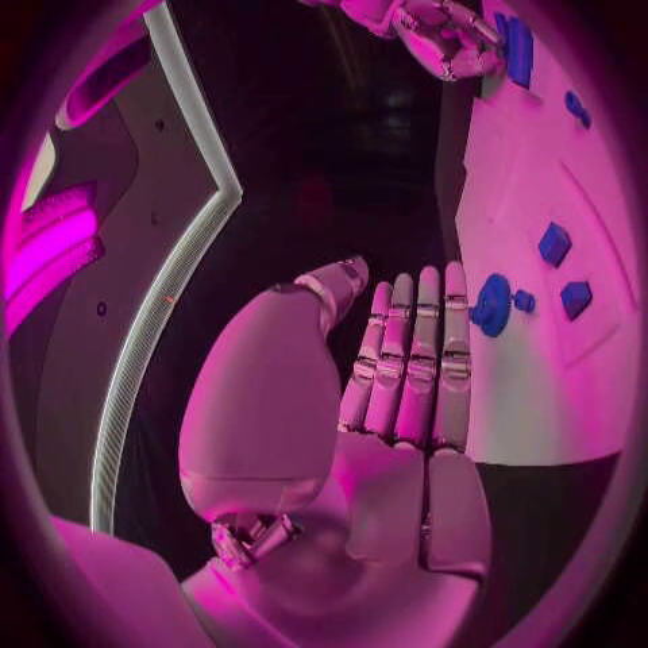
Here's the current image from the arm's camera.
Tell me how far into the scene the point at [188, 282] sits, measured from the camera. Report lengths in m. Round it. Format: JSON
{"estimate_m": 1.26}
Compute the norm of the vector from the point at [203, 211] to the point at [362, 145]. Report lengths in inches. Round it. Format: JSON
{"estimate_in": 52}
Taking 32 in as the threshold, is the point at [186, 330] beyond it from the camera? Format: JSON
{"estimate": true}
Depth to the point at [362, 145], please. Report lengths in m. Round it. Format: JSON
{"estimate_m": 0.89}
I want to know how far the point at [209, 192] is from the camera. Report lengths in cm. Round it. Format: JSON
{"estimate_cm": 129}
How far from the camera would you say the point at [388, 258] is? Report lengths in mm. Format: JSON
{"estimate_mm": 807}
